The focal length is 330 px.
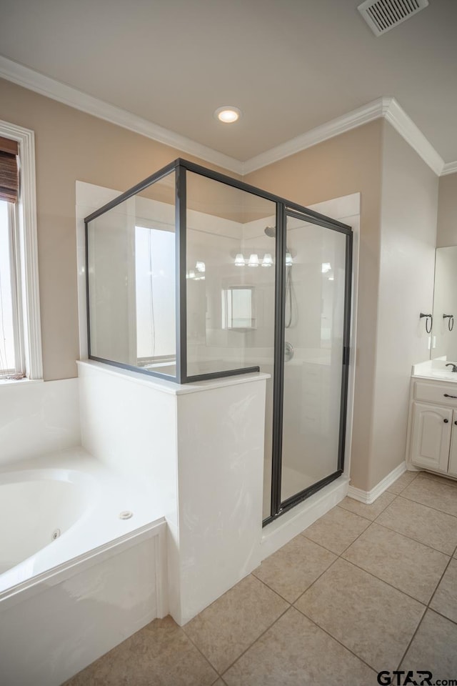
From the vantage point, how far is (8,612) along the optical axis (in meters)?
1.08

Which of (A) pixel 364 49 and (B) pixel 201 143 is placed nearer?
(A) pixel 364 49

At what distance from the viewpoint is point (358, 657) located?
131cm

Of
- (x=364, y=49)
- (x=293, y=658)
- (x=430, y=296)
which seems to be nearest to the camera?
(x=293, y=658)

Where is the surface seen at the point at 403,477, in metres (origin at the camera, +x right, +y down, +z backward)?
(1.49, 1.14, -2.78)

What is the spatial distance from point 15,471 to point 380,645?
1961 millimetres

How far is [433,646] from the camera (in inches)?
53.3

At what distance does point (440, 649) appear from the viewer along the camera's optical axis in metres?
1.34

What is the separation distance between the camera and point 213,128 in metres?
2.44

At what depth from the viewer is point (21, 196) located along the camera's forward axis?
6.18ft

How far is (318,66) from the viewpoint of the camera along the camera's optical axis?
1.81 m

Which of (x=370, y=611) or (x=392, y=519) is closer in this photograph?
(x=370, y=611)

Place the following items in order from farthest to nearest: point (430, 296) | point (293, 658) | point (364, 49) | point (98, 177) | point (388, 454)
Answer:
point (430, 296) → point (388, 454) → point (98, 177) → point (364, 49) → point (293, 658)

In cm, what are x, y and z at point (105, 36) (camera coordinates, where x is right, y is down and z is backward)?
(-60, -150, -161)

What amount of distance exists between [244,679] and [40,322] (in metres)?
1.99

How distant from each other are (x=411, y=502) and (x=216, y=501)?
1.72 metres

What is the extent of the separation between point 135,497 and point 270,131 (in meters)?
2.62

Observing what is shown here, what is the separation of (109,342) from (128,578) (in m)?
1.22

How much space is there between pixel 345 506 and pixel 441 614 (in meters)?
0.86

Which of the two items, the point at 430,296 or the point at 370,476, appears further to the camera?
the point at 430,296

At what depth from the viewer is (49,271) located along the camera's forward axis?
200cm

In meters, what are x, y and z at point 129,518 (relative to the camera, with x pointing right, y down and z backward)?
(-0.44, 0.77, -1.45)

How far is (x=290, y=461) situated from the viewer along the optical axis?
2082 mm
